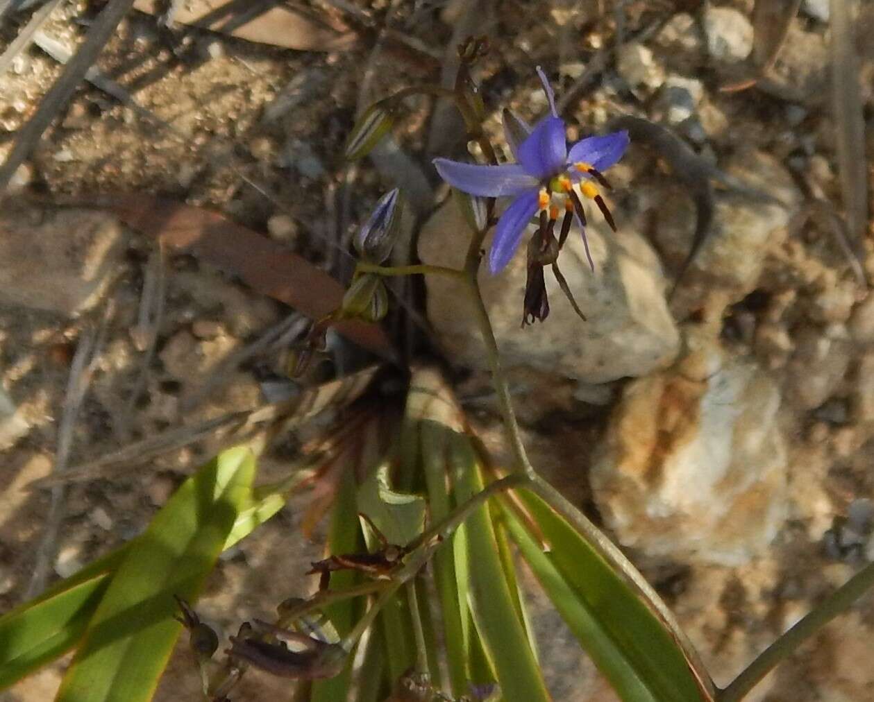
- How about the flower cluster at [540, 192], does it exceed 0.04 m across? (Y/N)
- N
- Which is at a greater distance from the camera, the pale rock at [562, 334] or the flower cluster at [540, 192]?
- The pale rock
